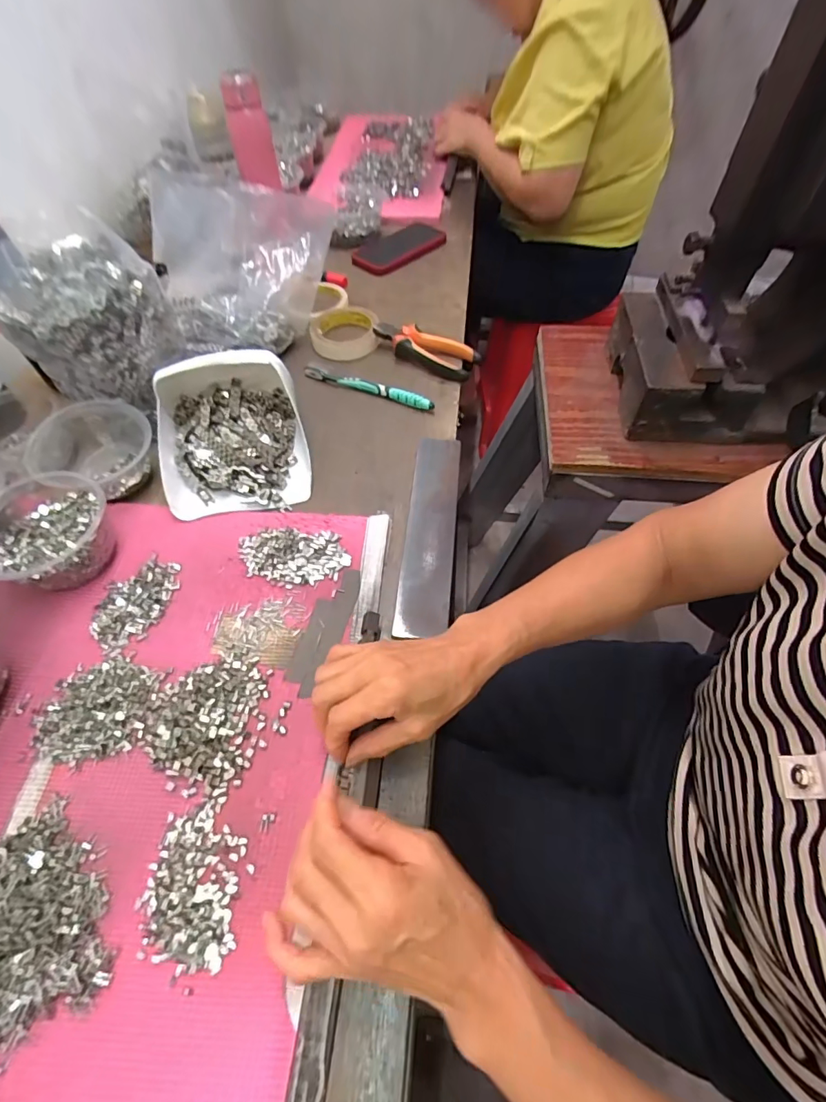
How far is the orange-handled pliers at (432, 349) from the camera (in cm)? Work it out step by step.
Edge pixels: (373, 329), (473, 369)
True size across the view ~ 14.5 cm
Apparent size = sqrt((473 - 373)**2 + (369 - 329)**2) = 108 px
Focal length ~ 470 px
Depth = focal length * true size / apparent size = 470 * 14.5 / 108 = 63.1 cm
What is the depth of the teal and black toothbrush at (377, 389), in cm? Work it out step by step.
Edge pixels: (305, 369), (434, 407)
True size across the view ~ 17.4 cm
Apparent size = sqrt((434 - 305)**2 + (407 - 369)**2) = 134 px
Depth = focal length * true size / apparent size = 470 * 17.4 / 134 = 61.0 cm
